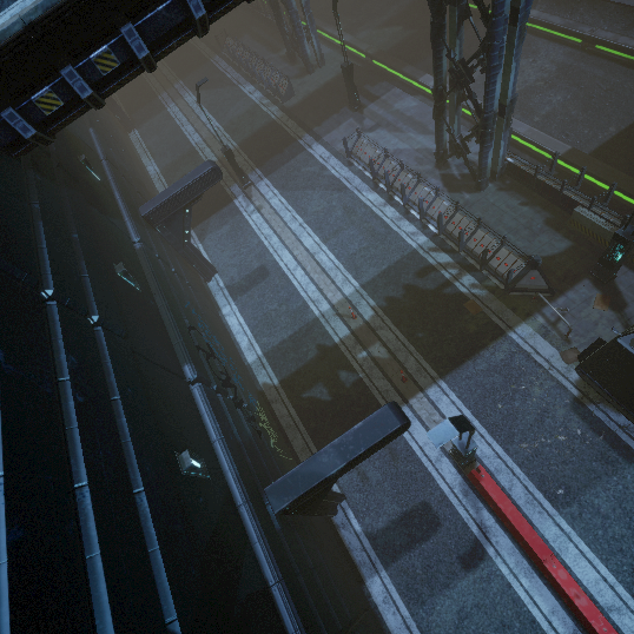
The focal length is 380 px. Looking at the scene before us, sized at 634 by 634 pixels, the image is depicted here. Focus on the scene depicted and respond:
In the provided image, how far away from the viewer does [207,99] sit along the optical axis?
27179 mm

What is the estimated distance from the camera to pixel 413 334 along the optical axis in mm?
14417

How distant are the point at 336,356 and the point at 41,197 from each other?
1052 cm

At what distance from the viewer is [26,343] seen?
180 inches

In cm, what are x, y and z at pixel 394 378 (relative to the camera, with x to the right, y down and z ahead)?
(279, 226, 1381)

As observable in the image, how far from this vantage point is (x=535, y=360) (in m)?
12.8

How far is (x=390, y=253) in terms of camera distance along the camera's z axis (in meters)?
16.4

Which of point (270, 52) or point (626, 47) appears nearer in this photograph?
point (626, 47)

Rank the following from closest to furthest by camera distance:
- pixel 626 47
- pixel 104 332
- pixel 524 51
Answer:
pixel 104 332, pixel 626 47, pixel 524 51

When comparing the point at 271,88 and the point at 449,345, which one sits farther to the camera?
the point at 271,88

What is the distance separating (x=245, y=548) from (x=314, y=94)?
24555 millimetres

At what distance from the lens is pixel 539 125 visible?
18607mm

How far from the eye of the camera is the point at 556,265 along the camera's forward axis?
14022 millimetres

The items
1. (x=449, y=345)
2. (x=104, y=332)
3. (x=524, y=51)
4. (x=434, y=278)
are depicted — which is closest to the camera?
(x=104, y=332)

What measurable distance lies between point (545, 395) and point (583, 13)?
842 inches

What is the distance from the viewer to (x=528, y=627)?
32.3ft

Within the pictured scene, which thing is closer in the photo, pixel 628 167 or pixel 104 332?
pixel 104 332

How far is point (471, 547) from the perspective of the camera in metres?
10.9

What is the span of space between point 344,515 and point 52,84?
13359 millimetres

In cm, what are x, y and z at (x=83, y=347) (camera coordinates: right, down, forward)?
(-356, 46, 562)

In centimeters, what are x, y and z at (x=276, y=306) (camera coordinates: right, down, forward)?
(-185, -44, 1688)

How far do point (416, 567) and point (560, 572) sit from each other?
3.63 m

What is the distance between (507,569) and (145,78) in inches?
1581
